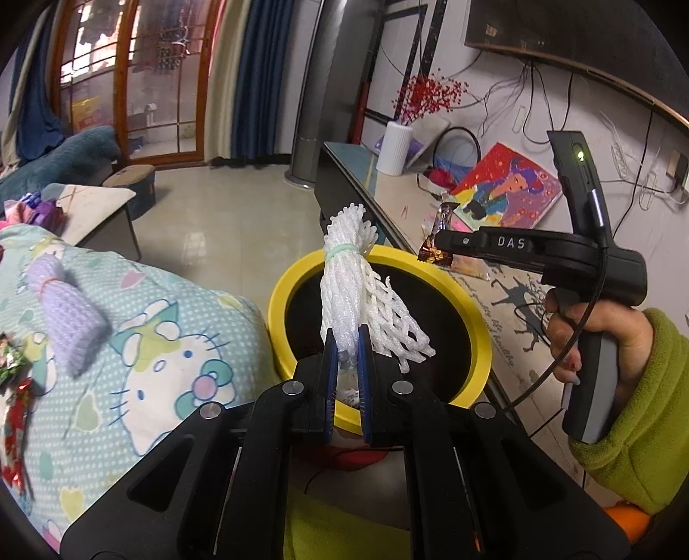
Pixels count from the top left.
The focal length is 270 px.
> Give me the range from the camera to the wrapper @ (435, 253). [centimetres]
about 23.0cm
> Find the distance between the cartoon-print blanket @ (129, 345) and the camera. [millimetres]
about 142mm
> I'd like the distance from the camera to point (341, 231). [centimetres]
about 17.3cm
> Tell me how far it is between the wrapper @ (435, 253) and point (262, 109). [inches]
about 72.3in
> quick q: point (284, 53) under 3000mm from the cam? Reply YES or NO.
YES
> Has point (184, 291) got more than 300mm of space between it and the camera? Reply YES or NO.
NO
